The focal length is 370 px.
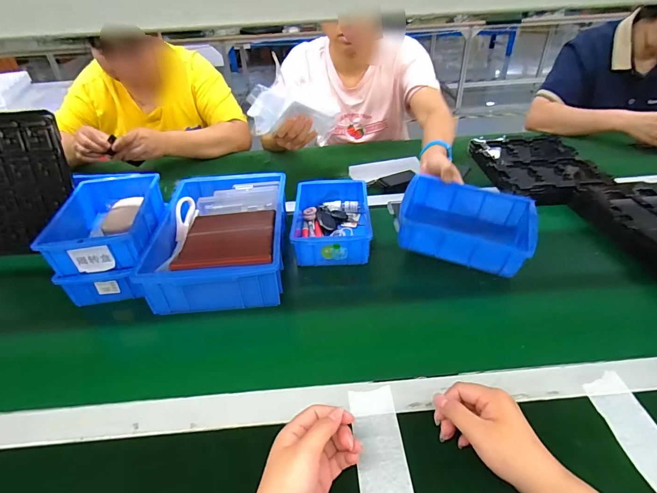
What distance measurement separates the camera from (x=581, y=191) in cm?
72.8

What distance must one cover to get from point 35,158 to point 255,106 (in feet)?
1.313

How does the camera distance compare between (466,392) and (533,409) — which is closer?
(466,392)

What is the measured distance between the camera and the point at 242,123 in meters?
1.072

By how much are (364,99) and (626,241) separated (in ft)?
2.388

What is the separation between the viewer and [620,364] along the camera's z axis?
1.496 ft

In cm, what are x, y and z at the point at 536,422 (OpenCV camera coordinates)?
(23.3, 19.7, 41.2)

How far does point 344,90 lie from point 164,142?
51.1cm

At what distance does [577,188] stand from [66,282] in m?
0.921

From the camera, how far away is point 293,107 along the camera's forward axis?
0.744 m

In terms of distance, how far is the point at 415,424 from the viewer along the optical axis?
1.330ft

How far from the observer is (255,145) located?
111.2 centimetres

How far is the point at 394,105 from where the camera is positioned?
105.0 centimetres

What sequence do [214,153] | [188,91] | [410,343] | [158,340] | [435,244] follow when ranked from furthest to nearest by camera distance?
[188,91]
[214,153]
[410,343]
[158,340]
[435,244]

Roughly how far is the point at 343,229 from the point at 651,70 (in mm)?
1119

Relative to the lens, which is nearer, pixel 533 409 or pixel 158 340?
pixel 533 409

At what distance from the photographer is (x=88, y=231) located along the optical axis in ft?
2.121

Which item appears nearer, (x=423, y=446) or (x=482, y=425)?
(x=482, y=425)

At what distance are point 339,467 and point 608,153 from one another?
3.745 feet

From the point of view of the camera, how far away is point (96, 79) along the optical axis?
1.047 metres

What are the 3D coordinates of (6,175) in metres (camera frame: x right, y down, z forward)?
(-0.572, -0.126, 0.662)

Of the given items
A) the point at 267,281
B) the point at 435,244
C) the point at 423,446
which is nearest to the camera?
the point at 423,446

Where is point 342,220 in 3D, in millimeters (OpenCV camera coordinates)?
(27, -50, 722)
